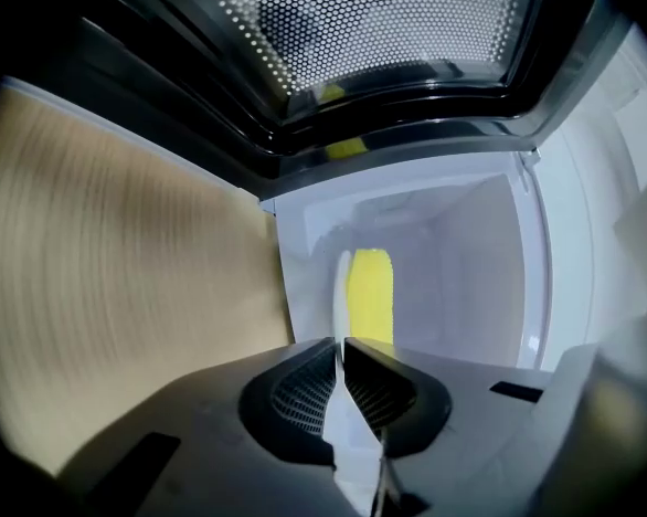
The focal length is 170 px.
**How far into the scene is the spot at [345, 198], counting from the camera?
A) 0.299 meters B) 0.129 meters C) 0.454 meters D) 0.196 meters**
B) 0.129 meters

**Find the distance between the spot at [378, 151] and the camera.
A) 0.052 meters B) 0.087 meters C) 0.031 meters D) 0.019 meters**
B) 0.087 meters

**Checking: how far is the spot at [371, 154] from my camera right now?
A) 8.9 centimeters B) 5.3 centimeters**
A) 8.9 centimeters

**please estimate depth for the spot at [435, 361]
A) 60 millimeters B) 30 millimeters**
A) 60 millimeters

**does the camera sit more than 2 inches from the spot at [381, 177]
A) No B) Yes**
B) Yes

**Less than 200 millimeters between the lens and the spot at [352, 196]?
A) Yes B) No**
A) Yes

